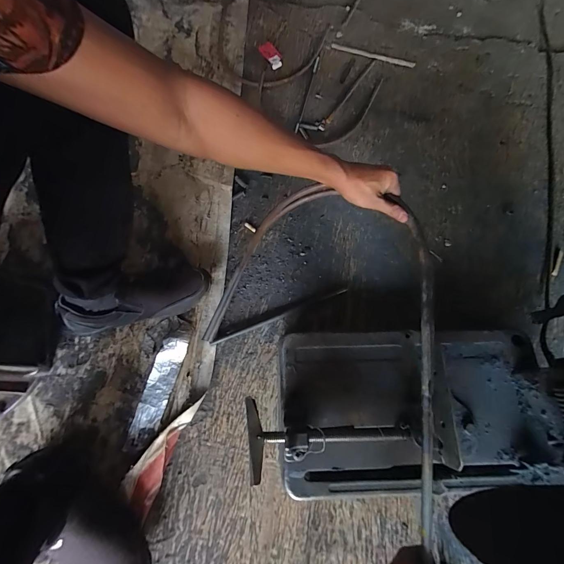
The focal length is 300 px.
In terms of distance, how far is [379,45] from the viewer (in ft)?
2.719

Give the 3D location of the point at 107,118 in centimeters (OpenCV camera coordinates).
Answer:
(-16.4, -15.3, 28.3)

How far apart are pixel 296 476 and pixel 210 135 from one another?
0.490m

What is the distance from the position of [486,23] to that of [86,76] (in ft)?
3.516

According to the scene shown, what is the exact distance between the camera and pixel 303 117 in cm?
75.6

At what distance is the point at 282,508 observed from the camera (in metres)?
0.511

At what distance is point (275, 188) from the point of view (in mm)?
711

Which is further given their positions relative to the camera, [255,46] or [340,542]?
[255,46]

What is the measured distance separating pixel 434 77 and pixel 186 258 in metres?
0.793

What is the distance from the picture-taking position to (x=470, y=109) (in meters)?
0.763

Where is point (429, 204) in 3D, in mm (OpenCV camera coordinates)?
(334, -175, 687)

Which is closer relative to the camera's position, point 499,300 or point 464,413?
point 464,413

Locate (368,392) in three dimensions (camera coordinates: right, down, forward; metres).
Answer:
(0.144, 0.184, 0.507)

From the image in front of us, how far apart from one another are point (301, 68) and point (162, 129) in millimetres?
681

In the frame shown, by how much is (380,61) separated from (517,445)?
3.036 ft

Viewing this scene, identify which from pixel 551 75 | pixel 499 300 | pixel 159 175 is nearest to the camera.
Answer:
pixel 499 300

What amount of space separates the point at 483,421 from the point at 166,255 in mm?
659

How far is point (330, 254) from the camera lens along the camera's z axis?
661 millimetres

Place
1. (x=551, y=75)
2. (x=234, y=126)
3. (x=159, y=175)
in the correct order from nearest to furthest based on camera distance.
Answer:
(x=234, y=126)
(x=159, y=175)
(x=551, y=75)

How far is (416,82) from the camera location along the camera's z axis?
79.5cm

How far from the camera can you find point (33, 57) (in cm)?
21.1

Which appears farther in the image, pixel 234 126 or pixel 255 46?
pixel 255 46

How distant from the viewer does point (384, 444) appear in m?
0.476
